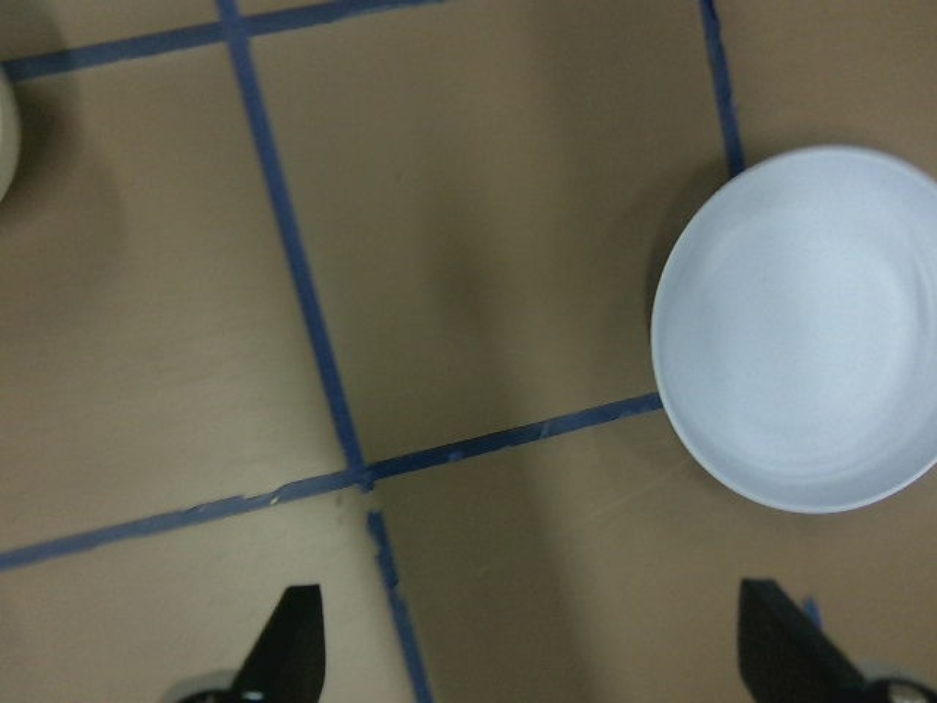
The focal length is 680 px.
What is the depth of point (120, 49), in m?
0.336
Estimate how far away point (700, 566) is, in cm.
40.6
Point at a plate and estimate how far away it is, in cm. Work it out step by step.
Location: (795, 330)
Opposite edges: (794, 151), (794, 510)
Size in the image = 510 − 151 = 359 px
Physical size ≈ 19.4 cm
Distance = focal length × physical size ÷ size in the image = 680 × 19.4 ÷ 359 = 36.7 cm
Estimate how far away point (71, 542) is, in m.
0.363
